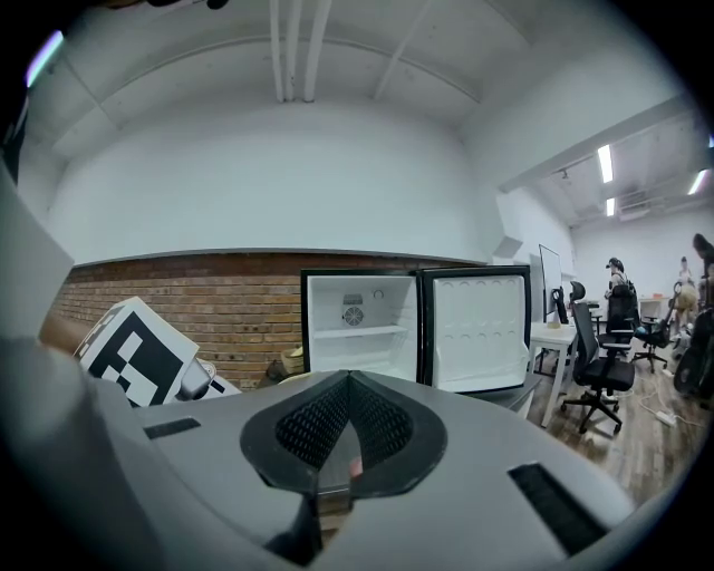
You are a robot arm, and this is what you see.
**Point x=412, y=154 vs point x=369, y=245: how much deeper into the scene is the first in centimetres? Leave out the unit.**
17

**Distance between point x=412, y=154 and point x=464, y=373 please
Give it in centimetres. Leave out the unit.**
161

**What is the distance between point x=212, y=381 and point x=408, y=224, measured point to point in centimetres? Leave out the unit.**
124

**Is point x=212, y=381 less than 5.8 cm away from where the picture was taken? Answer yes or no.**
no

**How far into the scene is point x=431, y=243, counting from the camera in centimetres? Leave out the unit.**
116

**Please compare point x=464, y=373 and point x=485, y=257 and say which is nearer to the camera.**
point x=464, y=373

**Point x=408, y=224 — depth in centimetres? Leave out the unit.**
112

